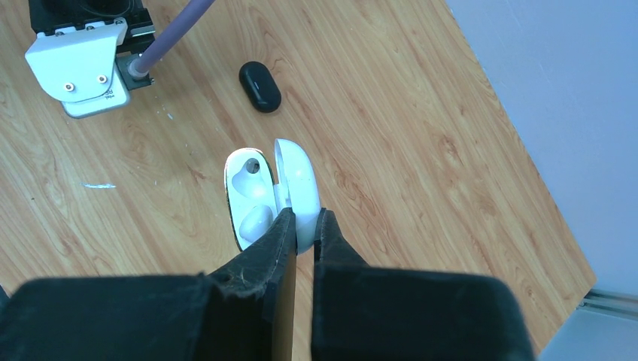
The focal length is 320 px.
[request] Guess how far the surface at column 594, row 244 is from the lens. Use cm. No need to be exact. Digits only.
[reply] 55
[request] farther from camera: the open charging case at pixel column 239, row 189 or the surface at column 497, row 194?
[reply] surface at column 497, row 194
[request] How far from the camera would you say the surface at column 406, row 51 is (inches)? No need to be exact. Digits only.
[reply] 20
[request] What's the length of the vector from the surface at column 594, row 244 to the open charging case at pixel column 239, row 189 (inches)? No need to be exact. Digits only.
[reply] 26
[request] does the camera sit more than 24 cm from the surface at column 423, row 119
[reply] Yes
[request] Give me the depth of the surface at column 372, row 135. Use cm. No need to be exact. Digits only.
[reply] 46
